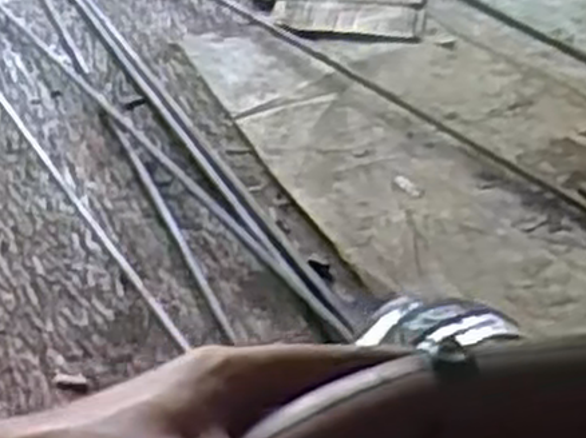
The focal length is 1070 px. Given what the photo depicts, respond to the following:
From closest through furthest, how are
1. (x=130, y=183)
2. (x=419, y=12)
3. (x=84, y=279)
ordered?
(x=84, y=279)
(x=130, y=183)
(x=419, y=12)

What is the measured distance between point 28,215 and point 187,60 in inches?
16.68

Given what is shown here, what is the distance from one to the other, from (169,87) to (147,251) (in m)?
0.37

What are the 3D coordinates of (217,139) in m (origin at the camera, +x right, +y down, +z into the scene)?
(-0.095, -0.100, 1.335)

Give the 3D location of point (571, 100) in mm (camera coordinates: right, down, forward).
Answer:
(368, -156, 1415)

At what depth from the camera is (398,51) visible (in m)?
1.53

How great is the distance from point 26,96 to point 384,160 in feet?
1.61

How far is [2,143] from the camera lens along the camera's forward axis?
1303 millimetres

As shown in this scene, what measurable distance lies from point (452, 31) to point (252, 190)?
1.695ft

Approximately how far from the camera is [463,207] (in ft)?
3.93

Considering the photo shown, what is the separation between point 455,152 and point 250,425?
40.00 inches

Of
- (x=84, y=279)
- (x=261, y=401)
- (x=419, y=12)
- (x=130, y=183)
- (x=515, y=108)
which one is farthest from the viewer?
(x=419, y=12)

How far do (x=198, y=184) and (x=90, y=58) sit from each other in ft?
1.13

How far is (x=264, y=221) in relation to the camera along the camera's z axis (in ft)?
3.89

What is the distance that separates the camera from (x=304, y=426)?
0.32m

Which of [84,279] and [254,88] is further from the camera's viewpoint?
[254,88]

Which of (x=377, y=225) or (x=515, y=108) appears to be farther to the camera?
(x=515, y=108)

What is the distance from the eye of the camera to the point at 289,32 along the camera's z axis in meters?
1.59

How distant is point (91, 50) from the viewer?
150.8 centimetres

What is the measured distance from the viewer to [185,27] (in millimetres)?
1612

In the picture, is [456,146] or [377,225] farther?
[456,146]

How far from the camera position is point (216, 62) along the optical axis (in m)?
1.50

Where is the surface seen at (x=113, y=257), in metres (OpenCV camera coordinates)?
(-0.189, 0.040, 1.118)
